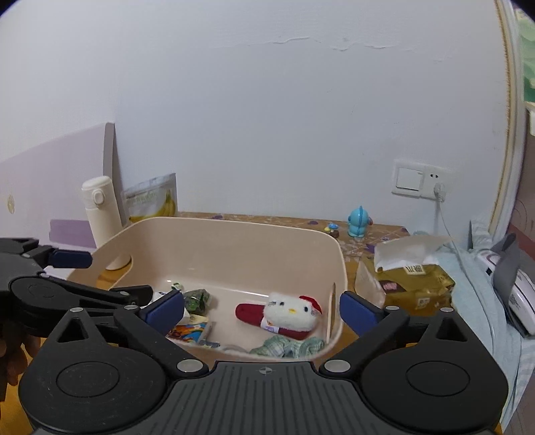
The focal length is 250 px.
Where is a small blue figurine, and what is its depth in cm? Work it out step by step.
Location: (359, 219)
Endpoints: (348, 216), (366, 227)
Size in the image = sqrt((366 - 348)^2 + (227 - 216)^2) = 21 px
True size ≈ 4.8 cm
Depth = focal length * true size / size in the image = 250 * 4.8 / 21 = 57.1 cm
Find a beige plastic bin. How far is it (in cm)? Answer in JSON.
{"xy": [242, 262], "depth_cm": 36.6}
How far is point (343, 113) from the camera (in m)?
0.524
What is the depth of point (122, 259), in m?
0.447
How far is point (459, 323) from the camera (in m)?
0.068
